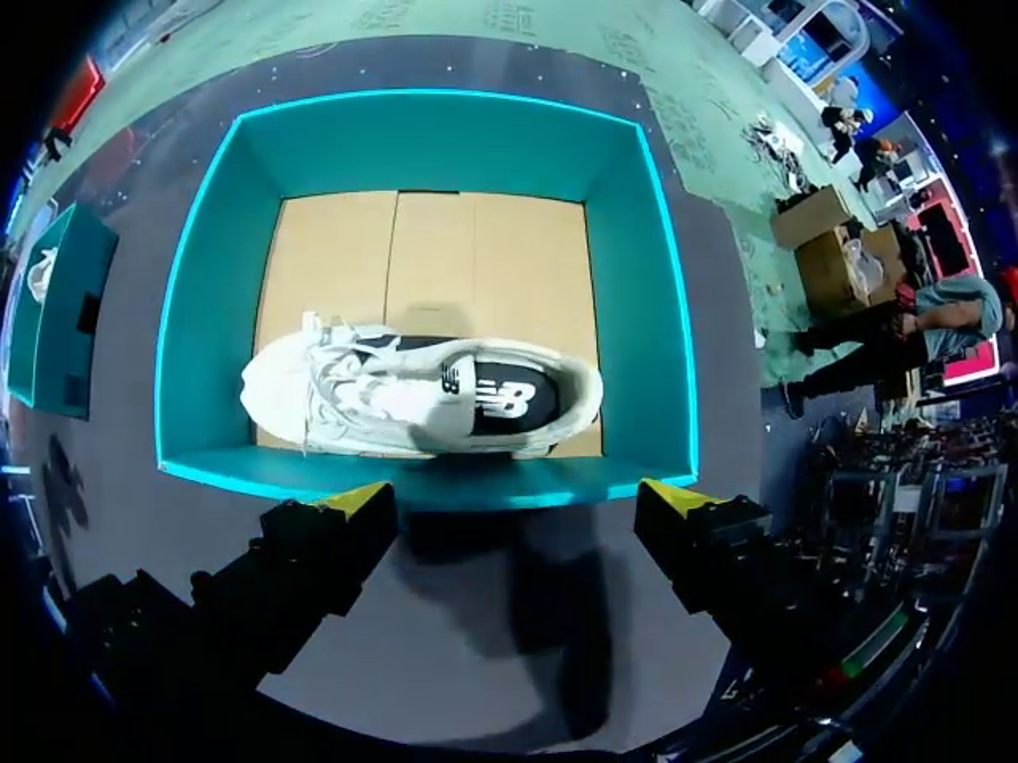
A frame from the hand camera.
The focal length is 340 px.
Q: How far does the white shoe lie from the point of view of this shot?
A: 210 millimetres
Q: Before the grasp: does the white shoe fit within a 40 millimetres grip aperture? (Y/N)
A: N
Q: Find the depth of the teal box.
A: 243 millimetres
